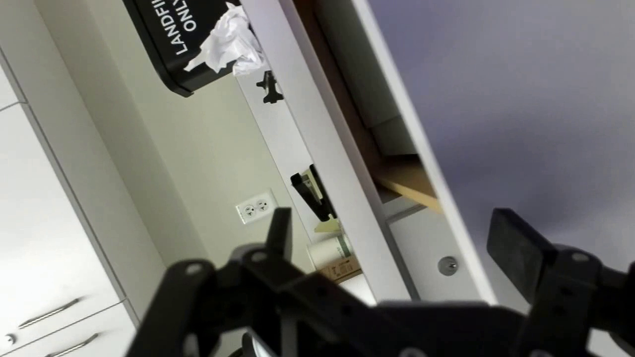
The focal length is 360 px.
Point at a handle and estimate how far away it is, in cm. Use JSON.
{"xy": [62, 308], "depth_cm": 72.0}
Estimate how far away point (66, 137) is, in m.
0.808
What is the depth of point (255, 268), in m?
0.109
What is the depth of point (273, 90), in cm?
62.7
